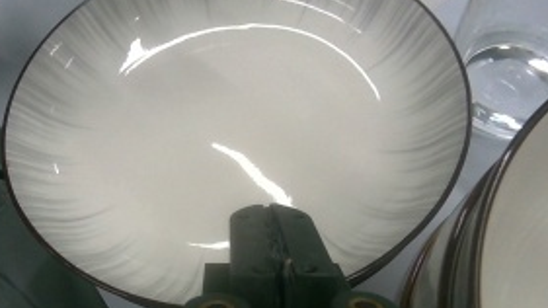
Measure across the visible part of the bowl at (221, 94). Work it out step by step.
Actual size ≈ 17.6 cm
Opposite edges: (4, 144), (465, 144)
Size in pixels = 465 - 4 = 461 px
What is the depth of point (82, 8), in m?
0.20
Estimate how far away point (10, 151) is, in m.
0.17
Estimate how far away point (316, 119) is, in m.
0.20
